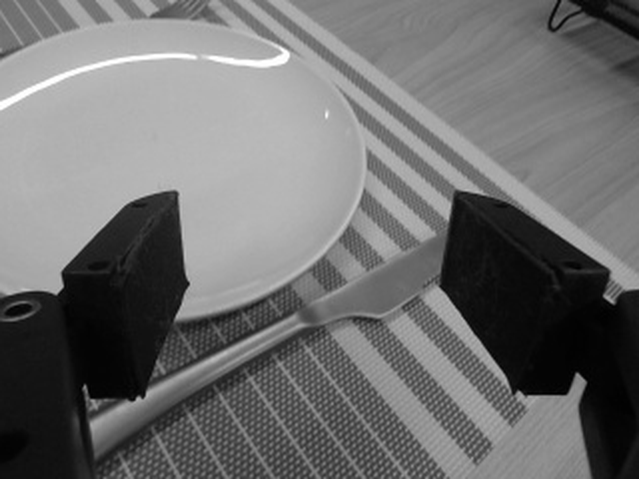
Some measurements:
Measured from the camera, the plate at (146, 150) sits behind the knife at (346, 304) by 3.1 centimeters.
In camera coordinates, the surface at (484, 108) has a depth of 28.6 centimeters.
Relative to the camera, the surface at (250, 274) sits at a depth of 17.3 centimeters.
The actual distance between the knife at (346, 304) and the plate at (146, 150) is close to 12.6 centimeters.
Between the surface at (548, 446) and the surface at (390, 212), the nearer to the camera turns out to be the surface at (548, 446).
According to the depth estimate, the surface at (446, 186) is 23.9 centimeters from the camera.
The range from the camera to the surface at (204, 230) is 19.2 centimeters.
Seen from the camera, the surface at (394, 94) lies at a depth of 27.9 centimeters.
